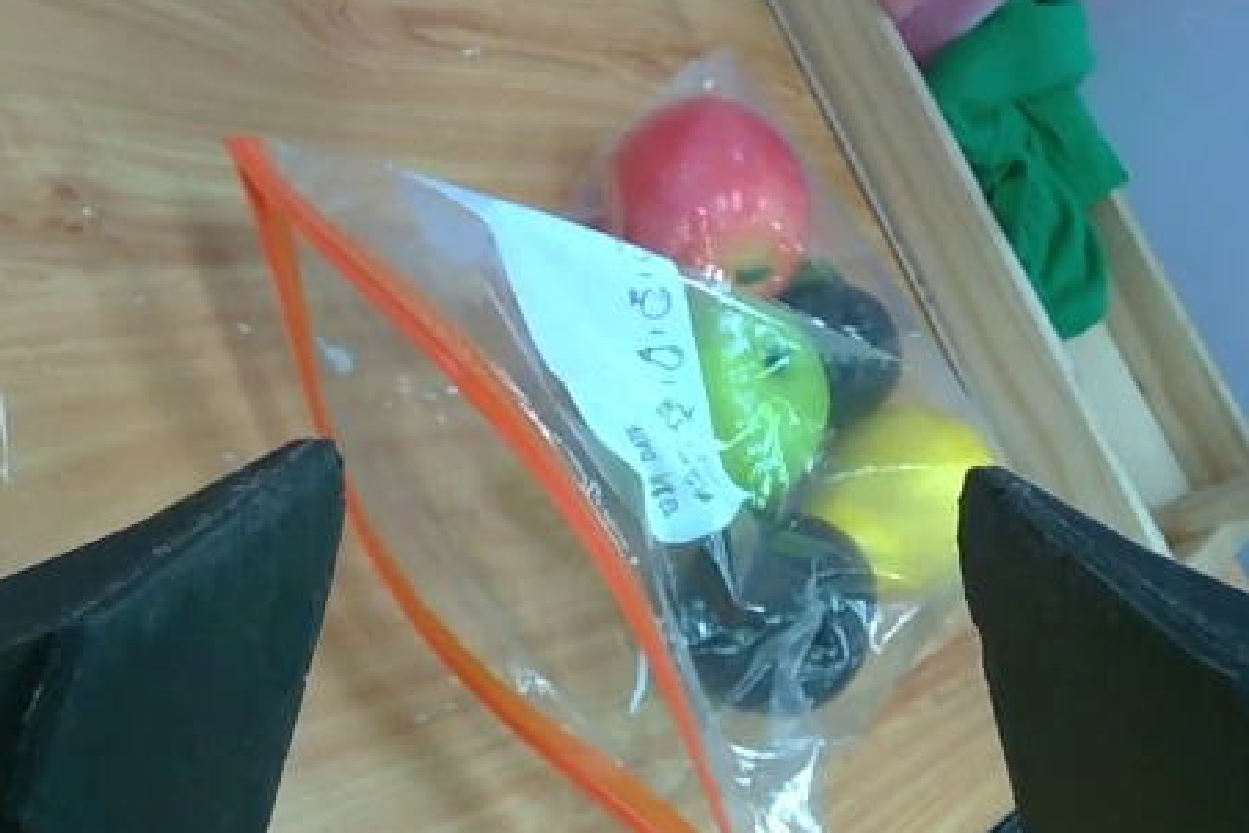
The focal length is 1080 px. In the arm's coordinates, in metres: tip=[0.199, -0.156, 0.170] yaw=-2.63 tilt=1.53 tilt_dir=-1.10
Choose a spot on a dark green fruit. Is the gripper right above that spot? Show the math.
Dark green fruit: pixel (778, 619)
Where the gripper would land: (202, 740)
Gap right in the picture ≈ 0.134 m
Gap up in the picture ≈ 0.051 m
Picture right, in the arm's axes = (cos(yaw), sin(yaw)) = (cos(-2.63), sin(-2.63)) = (-0.872, -0.490)
Picture up, in the arm's axes = (-sin(yaw), cos(yaw)) = (0.490, -0.872)
Move = gap right · picture right + gap up · picture up = 0.134 · (-0.872, -0.490) + 0.051 · (0.490, -0.872) = (-0.092, -0.110) m
New position = tip + move = (0.199, -0.156) + (-0.092, -0.110) = (0.107, -0.266) m
Distance to move = √((-0.092)² + (-0.110)²) = 0.143 m
Lined up (within 0.02 m)? 0.143 ≥ 0.02, so no
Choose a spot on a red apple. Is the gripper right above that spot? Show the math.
Red apple: pixel (704, 183)
Where the gripper would land: (202, 740)
Gap right in the picture ≈ 0.099 m
Gap up in the picture ≈ 0.199 m
Picture right, in the arm's axes = (cos(yaw), sin(yaw)) = (cos(-2.63), sin(-2.63)) = (-0.872, -0.490)
Picture up, in the arm's axes = (-sin(yaw), cos(yaw)) = (0.490, -0.872)
Move = gap right · picture right + gap up · picture up = 0.099 · (-0.872, -0.490) + 0.199 · (0.490, -0.872) = (0.011, -0.222) m
New position = tip + move = (0.199, -0.156) + (0.011, -0.222) = (0.210, -0.378) m
Distance to move = √(0.011² + (-0.222)²) = 0.222 m
Lined up (within 0.02 m)? 0.222 ≥ 0.02, so no
